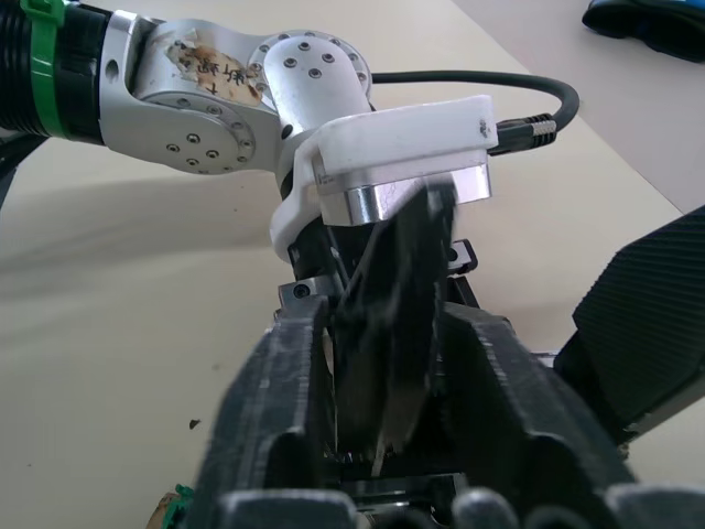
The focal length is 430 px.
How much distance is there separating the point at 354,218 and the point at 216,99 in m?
0.096

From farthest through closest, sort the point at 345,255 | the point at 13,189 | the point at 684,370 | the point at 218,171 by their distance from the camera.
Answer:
1. the point at 13,189
2. the point at 218,171
3. the point at 345,255
4. the point at 684,370

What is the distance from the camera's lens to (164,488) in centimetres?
14.9

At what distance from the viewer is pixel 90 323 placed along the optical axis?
0.630 feet

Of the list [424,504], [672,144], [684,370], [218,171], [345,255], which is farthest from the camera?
[672,144]

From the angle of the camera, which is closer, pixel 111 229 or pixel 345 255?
pixel 345 255

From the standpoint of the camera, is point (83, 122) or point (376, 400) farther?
point (83, 122)

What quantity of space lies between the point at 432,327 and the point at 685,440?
0.161 metres

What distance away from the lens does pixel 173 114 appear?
17.1 cm

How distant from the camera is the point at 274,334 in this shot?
77mm

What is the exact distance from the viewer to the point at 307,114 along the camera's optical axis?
0.174 metres

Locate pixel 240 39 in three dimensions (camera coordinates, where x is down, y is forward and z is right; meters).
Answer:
(-0.092, 0.182, -0.049)

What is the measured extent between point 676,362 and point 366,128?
77mm

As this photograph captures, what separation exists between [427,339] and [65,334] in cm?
18.1

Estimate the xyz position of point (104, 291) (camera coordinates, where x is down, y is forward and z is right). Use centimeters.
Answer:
(1.6, 20.4, -12.0)

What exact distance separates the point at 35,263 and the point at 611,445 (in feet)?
0.818

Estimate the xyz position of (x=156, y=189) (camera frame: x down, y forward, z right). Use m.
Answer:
(-0.041, 0.254, -0.118)

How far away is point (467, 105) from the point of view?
0.346 feet

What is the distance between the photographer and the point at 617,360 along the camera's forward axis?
8.6 centimetres

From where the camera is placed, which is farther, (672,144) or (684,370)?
(672,144)

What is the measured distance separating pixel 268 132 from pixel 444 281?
137 millimetres

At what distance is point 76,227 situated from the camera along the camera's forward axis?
0.231 meters

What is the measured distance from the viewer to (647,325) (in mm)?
80
